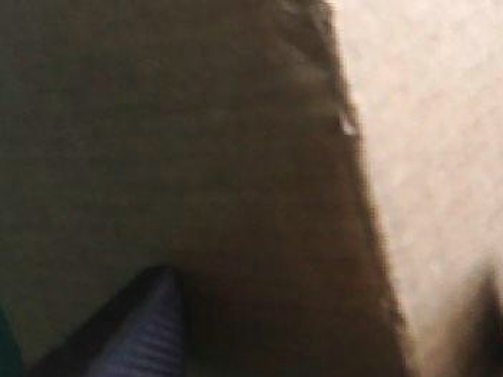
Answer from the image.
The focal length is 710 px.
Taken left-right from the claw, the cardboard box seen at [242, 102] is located 1.5 cm to the left.
